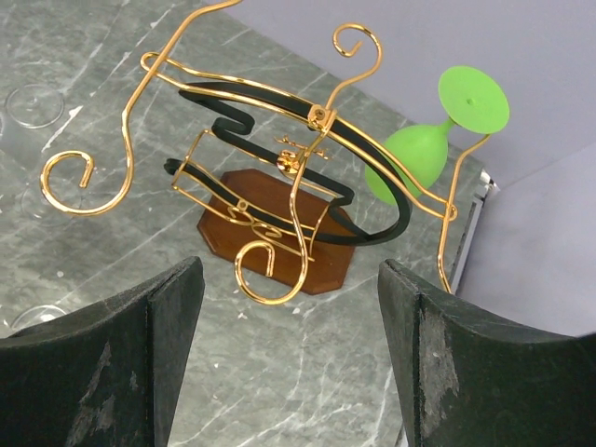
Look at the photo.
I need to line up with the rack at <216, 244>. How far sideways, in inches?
left 4.6
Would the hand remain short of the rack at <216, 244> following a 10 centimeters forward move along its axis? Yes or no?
yes
